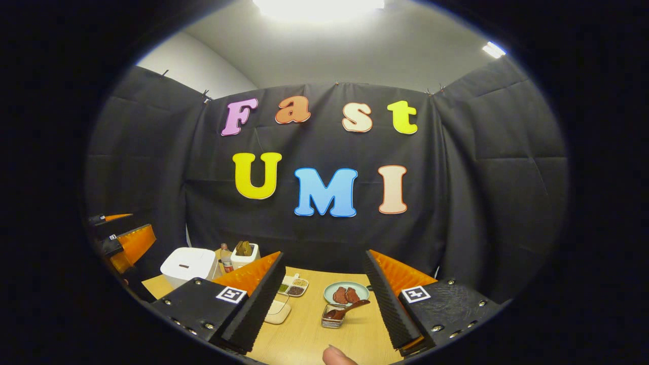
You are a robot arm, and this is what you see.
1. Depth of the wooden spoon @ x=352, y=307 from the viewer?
Depth: 0.358 m.
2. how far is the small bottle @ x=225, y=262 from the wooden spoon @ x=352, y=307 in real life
0.600 m or so.
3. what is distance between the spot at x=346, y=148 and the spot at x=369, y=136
roughly 0.167 m
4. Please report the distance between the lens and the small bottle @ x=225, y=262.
The small bottle @ x=225, y=262 sits about 0.584 m away.
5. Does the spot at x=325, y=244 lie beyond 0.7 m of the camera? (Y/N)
Y
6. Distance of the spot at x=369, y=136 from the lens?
Looks like 0.899 m.
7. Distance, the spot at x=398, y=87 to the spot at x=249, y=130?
Close to 1.124 m.
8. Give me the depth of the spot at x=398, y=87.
The depth is 0.916 m.
